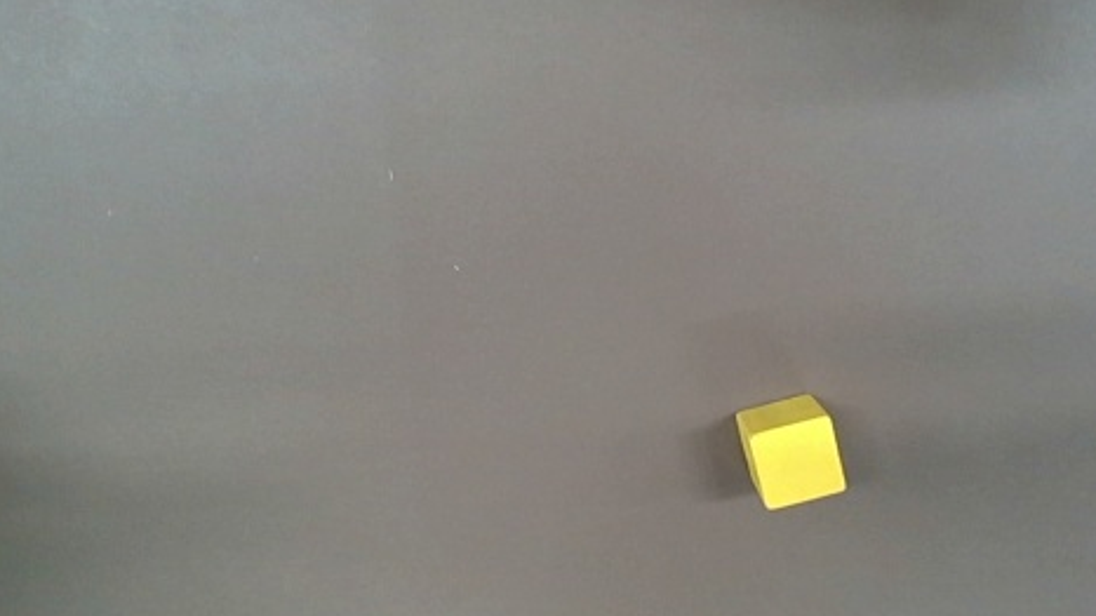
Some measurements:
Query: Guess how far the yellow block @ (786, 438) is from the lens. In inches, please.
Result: The yellow block @ (786, 438) sits about 20.7 in away.
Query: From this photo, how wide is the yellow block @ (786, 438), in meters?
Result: Somewhere near 0.051 m.
